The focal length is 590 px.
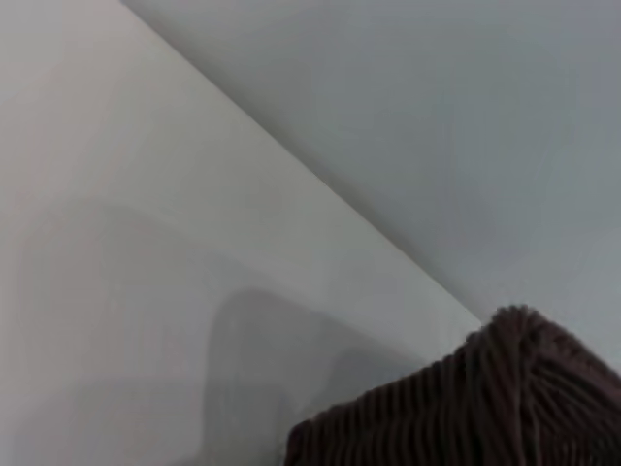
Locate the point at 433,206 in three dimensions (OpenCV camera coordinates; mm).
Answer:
(95, -22, 435)

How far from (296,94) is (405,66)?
6.7 centimetres

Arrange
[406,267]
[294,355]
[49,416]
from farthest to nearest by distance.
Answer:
[406,267], [294,355], [49,416]

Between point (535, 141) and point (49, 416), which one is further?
point (535, 141)

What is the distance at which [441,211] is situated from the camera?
1.440 feet

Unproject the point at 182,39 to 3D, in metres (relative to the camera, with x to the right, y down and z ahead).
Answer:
(-0.069, -0.111, 0.337)

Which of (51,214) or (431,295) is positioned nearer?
(51,214)

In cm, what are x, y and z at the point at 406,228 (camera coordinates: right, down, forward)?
(7.9, -0.5, 45.6)

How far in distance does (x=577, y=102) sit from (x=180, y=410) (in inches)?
11.19

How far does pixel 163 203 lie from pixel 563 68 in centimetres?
23.4

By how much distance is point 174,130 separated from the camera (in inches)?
11.84

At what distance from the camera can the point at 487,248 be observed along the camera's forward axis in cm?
46.8

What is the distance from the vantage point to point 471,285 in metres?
0.506

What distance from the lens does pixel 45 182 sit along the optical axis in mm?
229

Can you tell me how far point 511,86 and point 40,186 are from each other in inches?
10.33

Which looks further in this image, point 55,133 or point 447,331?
point 447,331

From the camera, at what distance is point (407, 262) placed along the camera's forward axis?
0.457 m

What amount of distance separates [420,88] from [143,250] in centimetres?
19.6

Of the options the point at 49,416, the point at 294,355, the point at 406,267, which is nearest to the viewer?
the point at 49,416

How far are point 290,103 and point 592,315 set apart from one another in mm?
340

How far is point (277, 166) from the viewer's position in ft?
1.190

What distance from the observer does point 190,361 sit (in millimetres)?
247

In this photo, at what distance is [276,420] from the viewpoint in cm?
27.4
